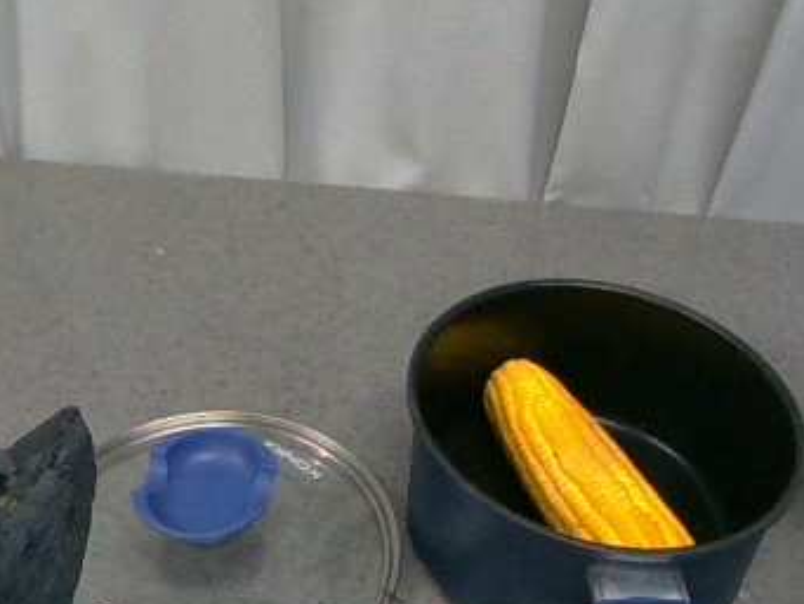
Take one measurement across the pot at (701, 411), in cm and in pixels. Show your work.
Real span ≈ 14.4 cm
Edge pixels: (410, 537), (751, 559)
Apparent span = √((751 - 410)² + (559 - 537)²) = 342 px
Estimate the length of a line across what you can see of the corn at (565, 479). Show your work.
Real span ≈ 4.5 cm
Edge pixels: (536, 504), (612, 441)
Apparent span = √((612 - 536)² + (504 - 441)²) = 99 px
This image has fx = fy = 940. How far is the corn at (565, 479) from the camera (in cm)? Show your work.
Distance from the camera = focal length · real span / apparent span = 940 · 4.5 / 99 = 42.7 cm
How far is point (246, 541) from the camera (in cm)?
43.1
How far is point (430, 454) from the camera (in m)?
0.38
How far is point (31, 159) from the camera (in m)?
0.73
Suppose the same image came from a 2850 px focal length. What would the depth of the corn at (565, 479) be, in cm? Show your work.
Distance from the camera = focal length · real span / apparent span = 2850 · 4.5 / 99 = 129.5 cm
